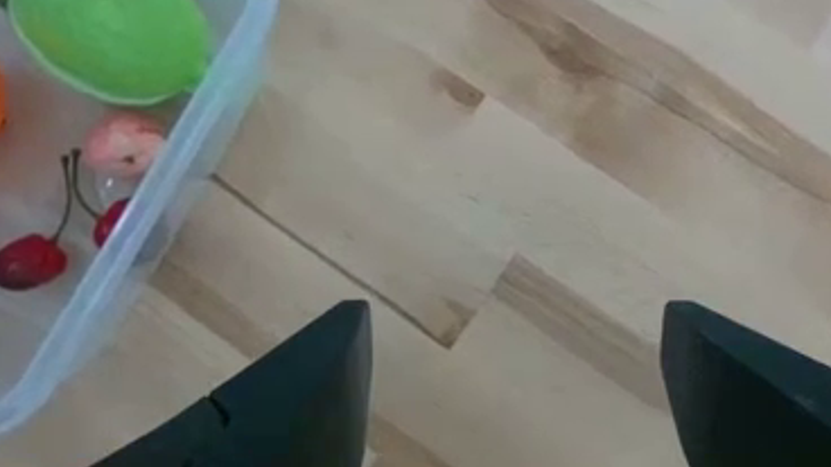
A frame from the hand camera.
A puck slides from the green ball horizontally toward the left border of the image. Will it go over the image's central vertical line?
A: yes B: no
B
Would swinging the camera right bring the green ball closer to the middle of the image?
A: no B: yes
A
